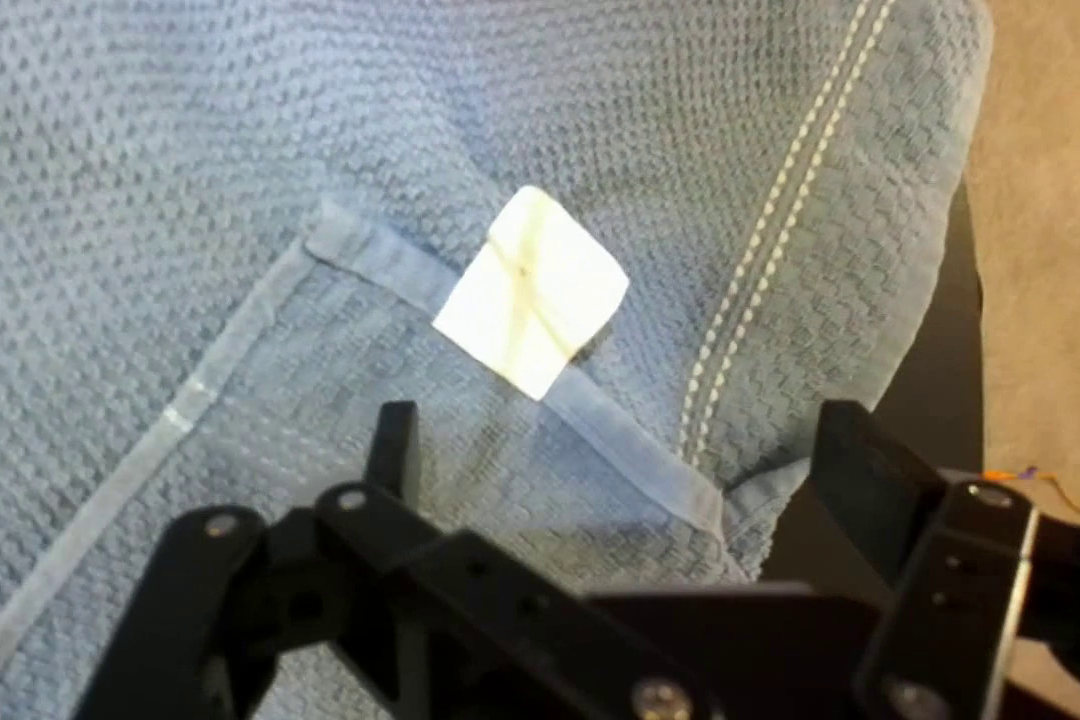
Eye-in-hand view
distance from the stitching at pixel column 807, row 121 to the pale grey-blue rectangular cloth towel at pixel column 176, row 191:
7.5 inches
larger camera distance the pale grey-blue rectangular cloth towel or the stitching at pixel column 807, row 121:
the stitching
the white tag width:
1.4 inches
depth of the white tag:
7.1 inches
